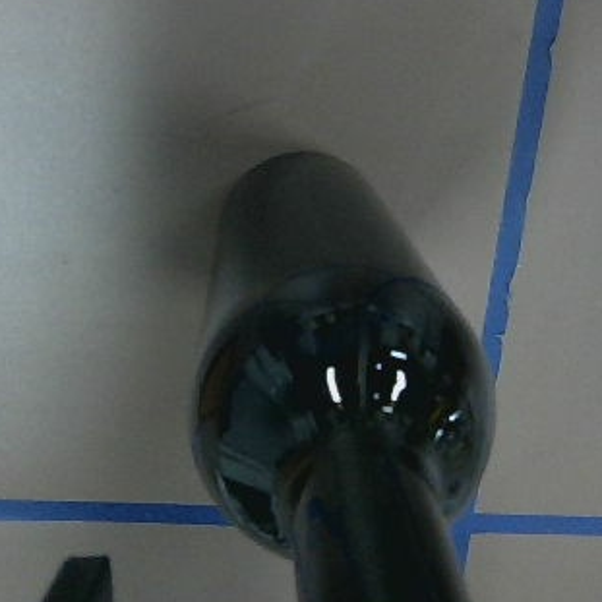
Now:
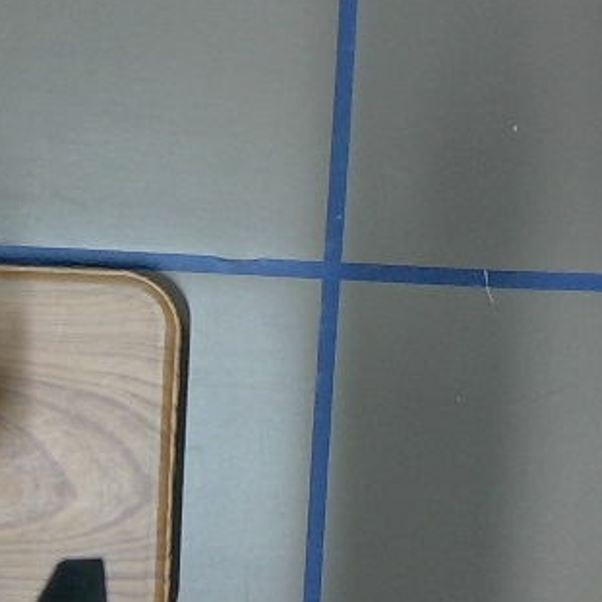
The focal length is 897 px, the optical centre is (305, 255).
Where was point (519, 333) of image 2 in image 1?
[182, 16]
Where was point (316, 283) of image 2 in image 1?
out of view
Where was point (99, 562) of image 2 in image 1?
on the gripper
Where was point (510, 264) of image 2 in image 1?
out of view
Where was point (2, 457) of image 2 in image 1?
out of view
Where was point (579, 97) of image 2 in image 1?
out of view
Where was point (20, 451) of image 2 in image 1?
out of view
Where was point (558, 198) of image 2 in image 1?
out of view
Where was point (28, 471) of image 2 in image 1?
out of view
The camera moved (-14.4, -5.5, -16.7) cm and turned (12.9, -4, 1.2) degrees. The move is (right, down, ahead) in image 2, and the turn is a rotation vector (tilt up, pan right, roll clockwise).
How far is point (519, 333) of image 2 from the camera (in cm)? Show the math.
Same point in image 1: (182, 16)
Lens distortion: small
Without the rotation = (182, 16) rotated by (-12.9, 4, -1.2) degrees = (246, 226)
Shift in x = 246 - 519 = -273 px
Pixels from centre = 246 - 305 = -59 px
Depth = (focal length * move right - pixels from centre * move ahead) / shift = (897 * (-14.4) - (-59) * (-16.7)) / (-273) = (-12916.8 - 985.3) / (-273) = -13902.1 / (-273) = 50.9 cm
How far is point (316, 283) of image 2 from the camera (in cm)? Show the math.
Same point in image 1: out of view, so can't triangulate
Depth ~ 50.4 cm
